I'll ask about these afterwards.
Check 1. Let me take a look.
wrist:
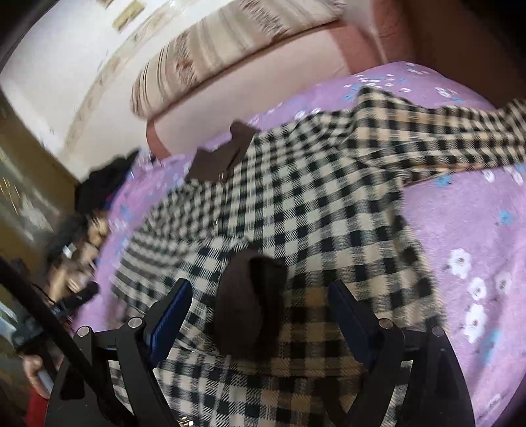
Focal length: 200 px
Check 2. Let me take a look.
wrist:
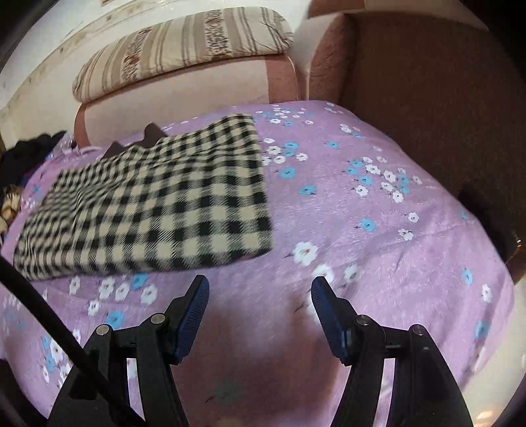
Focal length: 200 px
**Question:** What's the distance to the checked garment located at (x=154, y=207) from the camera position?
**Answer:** I'd estimate 19.2cm.

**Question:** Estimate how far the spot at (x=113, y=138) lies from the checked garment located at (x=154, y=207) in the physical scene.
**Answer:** 56.4cm

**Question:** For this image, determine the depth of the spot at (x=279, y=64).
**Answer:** About 48.9cm from the camera.

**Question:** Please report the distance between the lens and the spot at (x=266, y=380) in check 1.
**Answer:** 12.5cm, roughly.

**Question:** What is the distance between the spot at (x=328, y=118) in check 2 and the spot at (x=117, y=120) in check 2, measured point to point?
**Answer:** Looks like 63.7cm.

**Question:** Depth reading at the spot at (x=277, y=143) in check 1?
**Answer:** Its depth is about 32.3cm.

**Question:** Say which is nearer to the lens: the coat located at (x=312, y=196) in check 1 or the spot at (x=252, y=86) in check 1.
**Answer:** That's the coat located at (x=312, y=196) in check 1.

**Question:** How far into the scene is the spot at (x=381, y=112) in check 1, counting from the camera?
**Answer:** I'd say 18.1cm.

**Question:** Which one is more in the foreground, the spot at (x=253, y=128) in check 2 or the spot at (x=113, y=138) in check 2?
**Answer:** The spot at (x=253, y=128) in check 2 is closest.

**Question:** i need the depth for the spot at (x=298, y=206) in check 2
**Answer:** Estimated at 22.4cm.

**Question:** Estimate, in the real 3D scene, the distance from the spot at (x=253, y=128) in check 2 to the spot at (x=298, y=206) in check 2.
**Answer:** Close to 16.1cm.

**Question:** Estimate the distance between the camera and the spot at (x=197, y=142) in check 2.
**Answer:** Roughly 30.9cm from the viewpoint.

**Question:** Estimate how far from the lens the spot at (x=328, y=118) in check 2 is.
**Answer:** The depth is 42.2cm.

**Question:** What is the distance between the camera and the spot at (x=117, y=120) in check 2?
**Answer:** Somewhere near 46.9cm.

